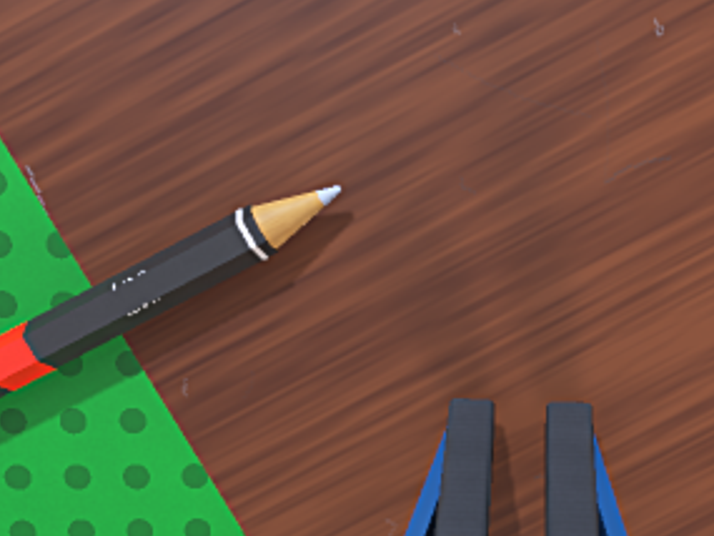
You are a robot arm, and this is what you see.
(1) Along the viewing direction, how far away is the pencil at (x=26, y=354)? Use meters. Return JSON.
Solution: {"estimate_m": 0.138}
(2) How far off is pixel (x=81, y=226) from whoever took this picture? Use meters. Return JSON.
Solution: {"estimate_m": 0.145}
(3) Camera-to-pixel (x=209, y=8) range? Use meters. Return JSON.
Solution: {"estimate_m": 0.140}
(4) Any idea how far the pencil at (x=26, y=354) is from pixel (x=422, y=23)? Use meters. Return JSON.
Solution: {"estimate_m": 0.082}
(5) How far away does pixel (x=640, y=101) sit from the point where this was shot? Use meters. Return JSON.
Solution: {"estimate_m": 0.132}
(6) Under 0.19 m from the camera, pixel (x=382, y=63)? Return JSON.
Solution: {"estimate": true}
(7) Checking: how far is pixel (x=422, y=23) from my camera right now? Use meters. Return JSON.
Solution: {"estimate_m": 0.136}
